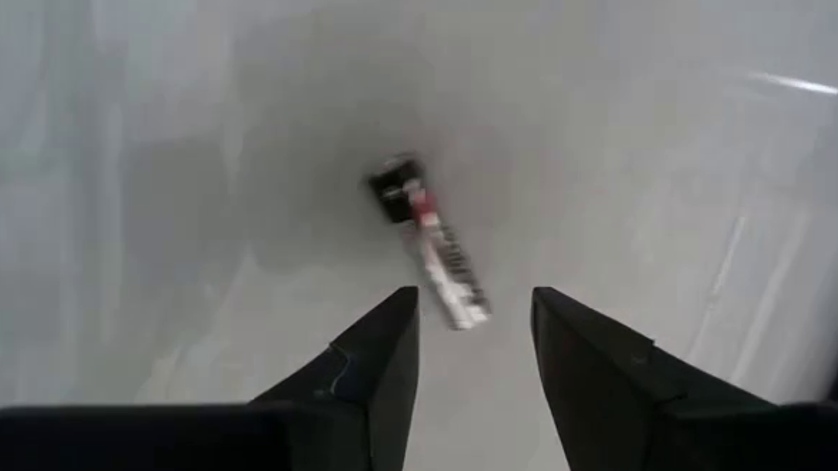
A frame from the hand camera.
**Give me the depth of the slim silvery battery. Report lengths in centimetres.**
Depth: 12.5 cm.

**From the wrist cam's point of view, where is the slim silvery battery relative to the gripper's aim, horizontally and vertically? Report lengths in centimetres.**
1.0 cm left and 0.7 cm up.

